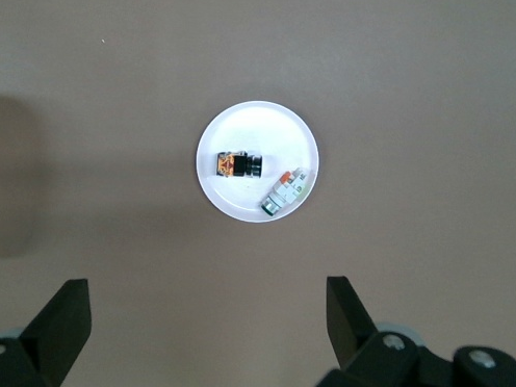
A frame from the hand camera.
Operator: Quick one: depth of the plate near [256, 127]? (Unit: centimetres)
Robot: 61.5 centimetres.
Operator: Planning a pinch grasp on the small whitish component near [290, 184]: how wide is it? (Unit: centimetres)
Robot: 3.6 centimetres.
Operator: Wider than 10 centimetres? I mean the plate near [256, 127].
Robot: Yes.
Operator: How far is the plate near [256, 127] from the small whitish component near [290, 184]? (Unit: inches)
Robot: 4.0 inches.
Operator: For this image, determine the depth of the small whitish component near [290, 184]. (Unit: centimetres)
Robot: 59.6 centimetres.
